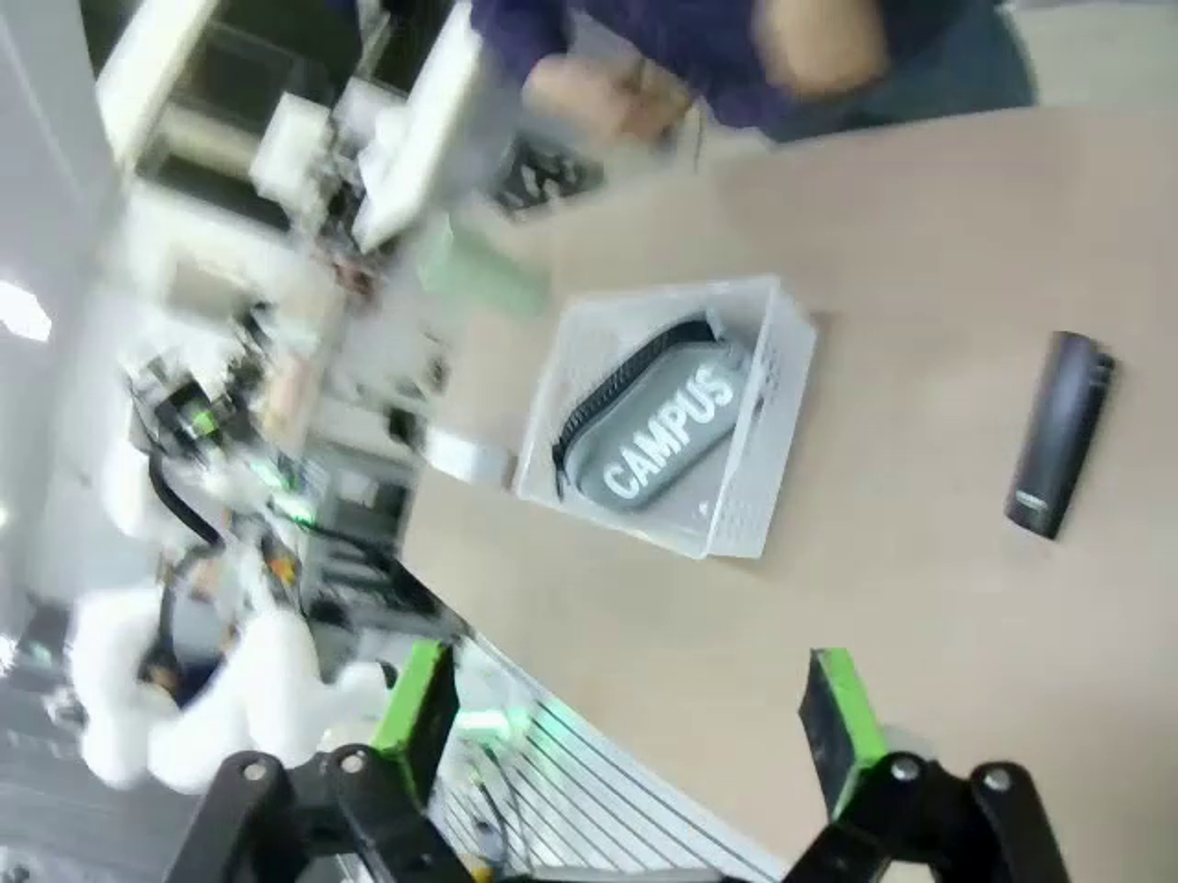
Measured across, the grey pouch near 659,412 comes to 11 centimeters.
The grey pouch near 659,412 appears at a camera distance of 59 centimeters.
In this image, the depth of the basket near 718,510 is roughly 48 centimeters.
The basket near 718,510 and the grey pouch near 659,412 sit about 14 centimeters from each other.
